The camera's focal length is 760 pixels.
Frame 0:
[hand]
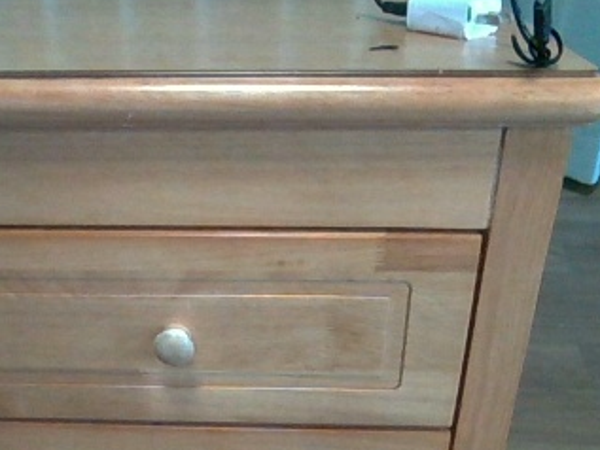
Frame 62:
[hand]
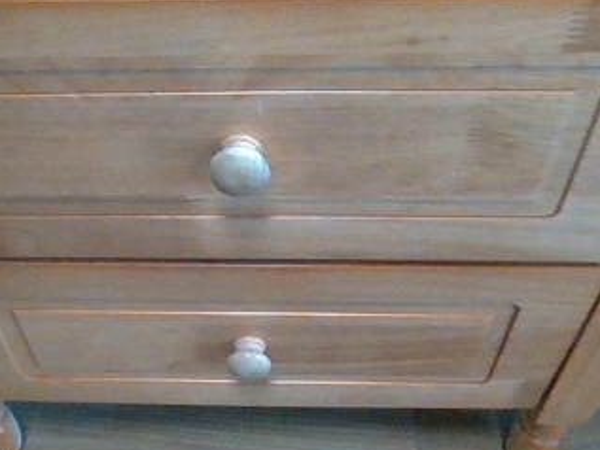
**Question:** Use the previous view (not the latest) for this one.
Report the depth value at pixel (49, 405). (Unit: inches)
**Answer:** 19.4 inches.

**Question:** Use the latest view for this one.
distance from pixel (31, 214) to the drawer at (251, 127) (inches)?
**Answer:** 4.7 inches.

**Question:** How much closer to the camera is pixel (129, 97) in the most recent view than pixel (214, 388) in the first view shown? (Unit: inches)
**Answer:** 7.2 inches.

